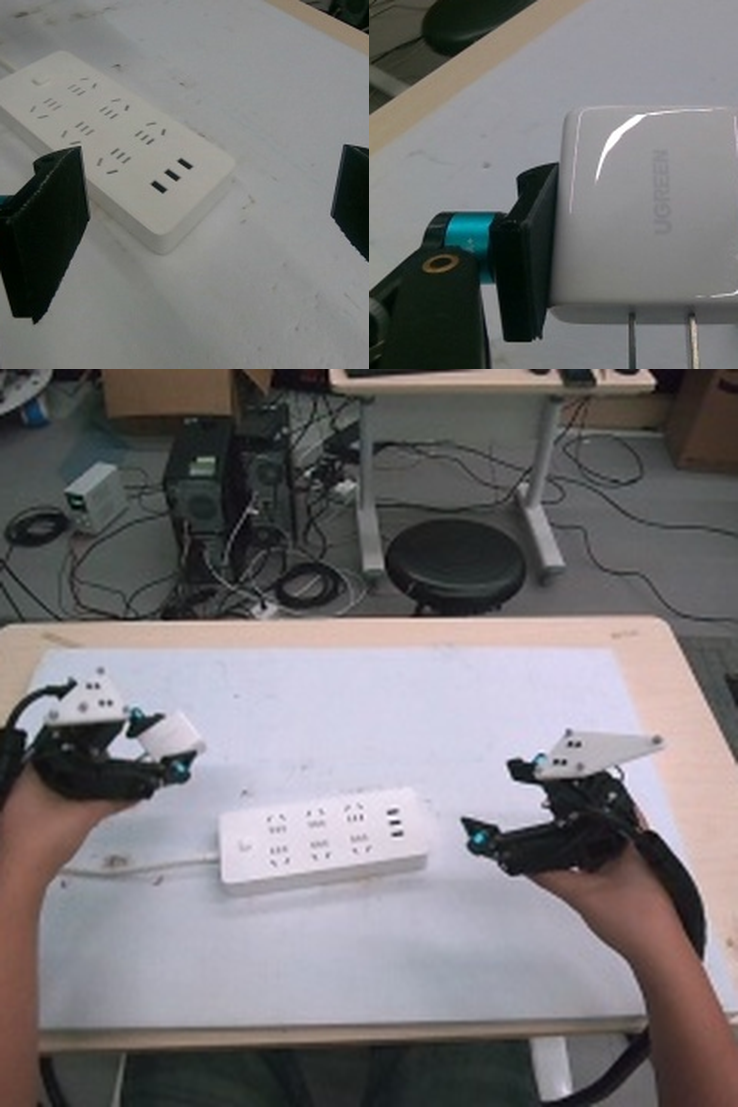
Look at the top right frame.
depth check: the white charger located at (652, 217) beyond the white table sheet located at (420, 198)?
Nope.
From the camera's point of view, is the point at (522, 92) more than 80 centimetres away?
Nope.
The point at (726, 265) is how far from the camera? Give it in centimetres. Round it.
About 8 centimetres.
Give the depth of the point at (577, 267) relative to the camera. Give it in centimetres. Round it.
About 9 centimetres.
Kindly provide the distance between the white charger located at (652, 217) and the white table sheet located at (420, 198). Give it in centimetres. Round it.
About 24 centimetres.
